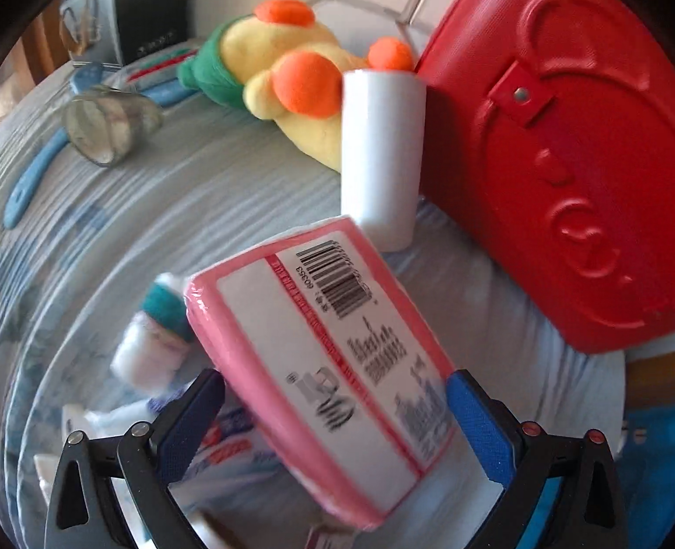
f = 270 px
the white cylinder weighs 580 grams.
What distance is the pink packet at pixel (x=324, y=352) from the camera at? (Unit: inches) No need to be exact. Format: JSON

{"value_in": 4}

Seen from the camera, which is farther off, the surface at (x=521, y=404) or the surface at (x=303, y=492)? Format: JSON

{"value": "surface at (x=521, y=404)"}

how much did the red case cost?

i can't tell what the red case cost from a photo.

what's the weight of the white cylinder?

the white cylinder weighs 580 grams.

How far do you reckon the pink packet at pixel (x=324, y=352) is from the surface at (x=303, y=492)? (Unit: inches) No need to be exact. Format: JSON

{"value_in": 4}

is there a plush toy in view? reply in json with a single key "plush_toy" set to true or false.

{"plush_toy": true}

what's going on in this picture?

a black gripper with blue pads is around a pink and white packet above a cluttered surface with a plush toy, a white cylinder, a red case and some small bottles and tubes.

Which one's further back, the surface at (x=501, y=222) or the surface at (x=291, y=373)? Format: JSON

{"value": "surface at (x=501, y=222)"}

